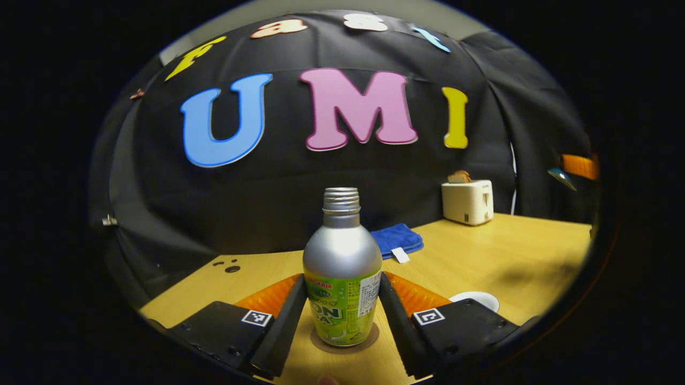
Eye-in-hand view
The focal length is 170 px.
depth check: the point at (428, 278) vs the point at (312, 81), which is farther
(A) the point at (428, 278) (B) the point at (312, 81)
(B)
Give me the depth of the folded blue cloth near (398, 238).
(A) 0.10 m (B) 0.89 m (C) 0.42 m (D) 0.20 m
(C)
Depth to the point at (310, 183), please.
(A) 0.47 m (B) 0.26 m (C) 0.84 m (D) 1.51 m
(A)
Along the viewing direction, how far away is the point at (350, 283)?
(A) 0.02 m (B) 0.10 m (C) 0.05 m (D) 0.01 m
(B)
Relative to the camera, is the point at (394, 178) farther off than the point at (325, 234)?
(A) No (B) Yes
(B)
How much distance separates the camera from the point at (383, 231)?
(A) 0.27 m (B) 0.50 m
(B)
